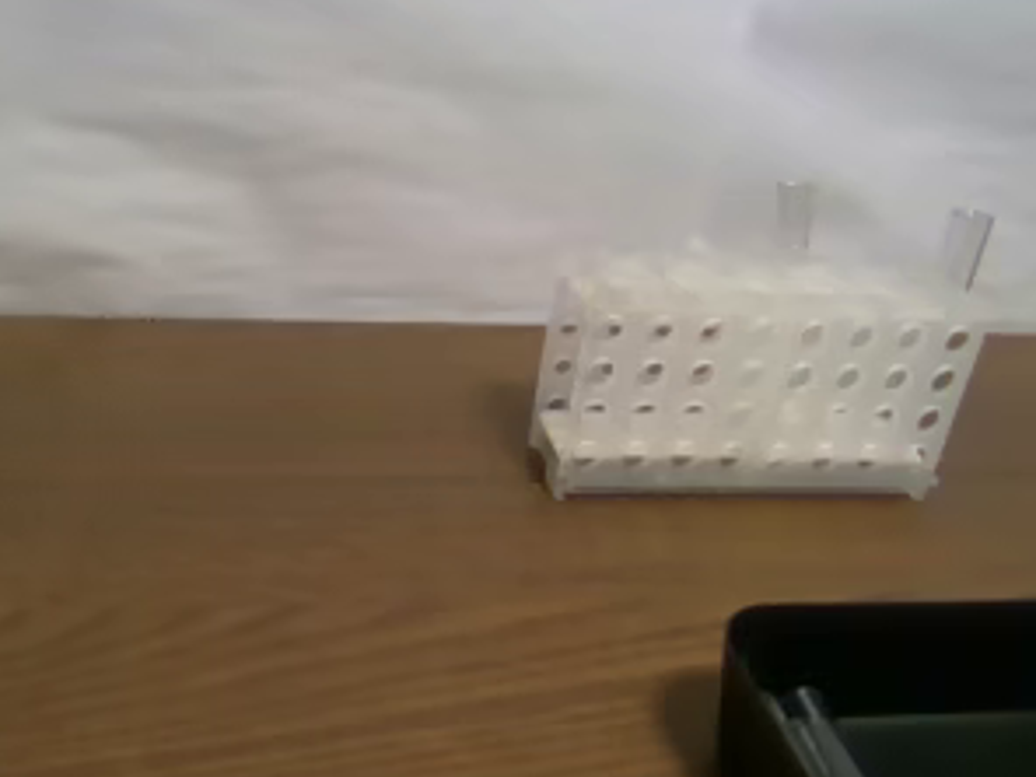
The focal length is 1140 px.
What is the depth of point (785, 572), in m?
0.453
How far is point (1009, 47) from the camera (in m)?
0.607
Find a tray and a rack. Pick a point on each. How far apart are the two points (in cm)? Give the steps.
Tray: at (1016, 652), depth ≈ 37.2 cm
Rack: at (754, 386), depth ≈ 47.6 cm
Offset in the image plane ≈ 10.8 cm
Depth offset = 47.6 − 37.2 = 10.4 cm
Total distance = √(offset in the image plane² + depth offset²) = √(10.8² + 10.4²) = 15.0 cm
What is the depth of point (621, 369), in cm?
46.3
